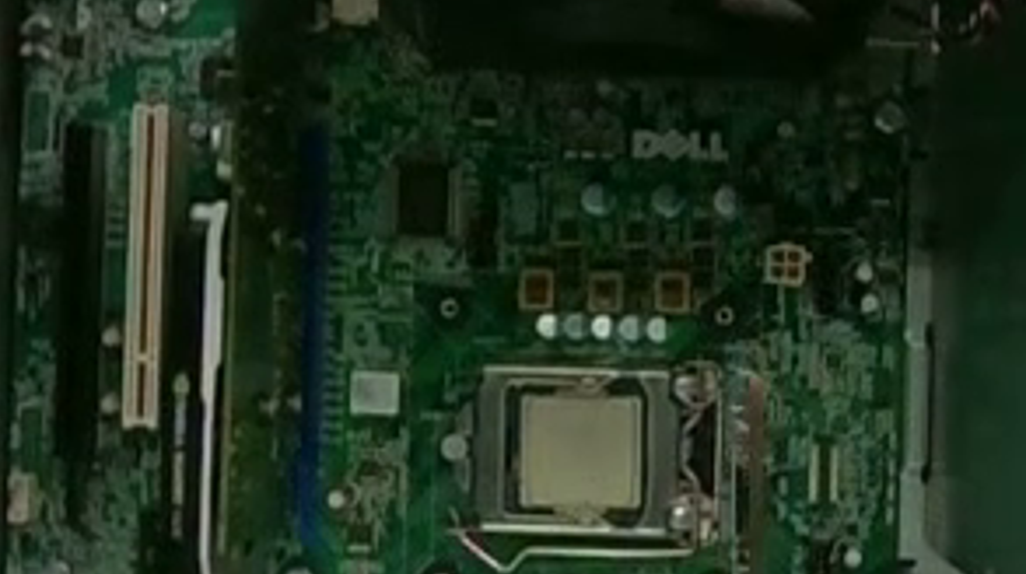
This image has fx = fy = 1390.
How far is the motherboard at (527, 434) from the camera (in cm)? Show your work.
Actual span ~ 24.2 cm
Edges: (11, 409), (899, 453)
Span in the image = sqrt((899 - 11)**2 + (453 - 409)**2) = 889 px
Depth = focal length * actual span / span in the image = 1390 * 24.2 / 889 = 37.8 cm
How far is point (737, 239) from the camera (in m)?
0.380
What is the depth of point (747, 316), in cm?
37.9
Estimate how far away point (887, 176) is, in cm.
38.1
